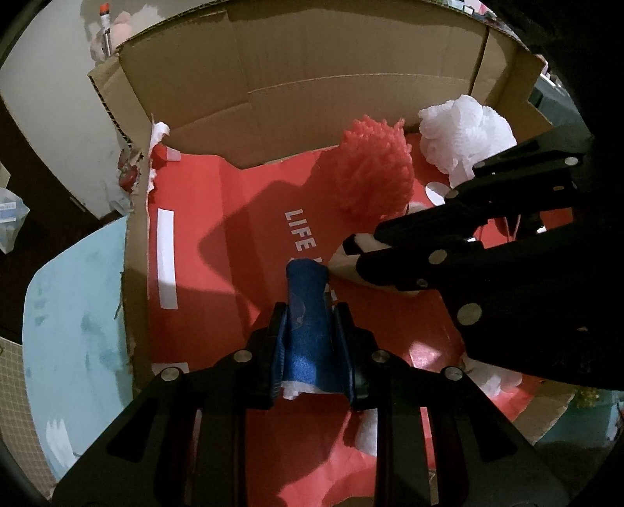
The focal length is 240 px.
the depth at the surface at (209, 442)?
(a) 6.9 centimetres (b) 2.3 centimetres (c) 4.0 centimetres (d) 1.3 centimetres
(c)
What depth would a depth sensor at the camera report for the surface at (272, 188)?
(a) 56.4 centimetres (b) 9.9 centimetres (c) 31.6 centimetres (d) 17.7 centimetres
(d)
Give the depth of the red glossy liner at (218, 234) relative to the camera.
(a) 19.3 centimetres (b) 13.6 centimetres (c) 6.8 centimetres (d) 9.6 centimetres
(b)
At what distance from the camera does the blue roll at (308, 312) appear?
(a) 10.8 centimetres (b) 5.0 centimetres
(a)
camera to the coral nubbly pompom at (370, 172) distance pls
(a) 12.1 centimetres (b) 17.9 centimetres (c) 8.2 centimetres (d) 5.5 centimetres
(a)
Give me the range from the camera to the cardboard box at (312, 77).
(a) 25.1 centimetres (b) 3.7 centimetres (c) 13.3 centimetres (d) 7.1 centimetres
(c)
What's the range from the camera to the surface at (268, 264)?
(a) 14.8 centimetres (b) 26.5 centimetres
(a)
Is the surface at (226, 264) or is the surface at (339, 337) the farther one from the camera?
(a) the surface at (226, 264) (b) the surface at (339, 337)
(a)
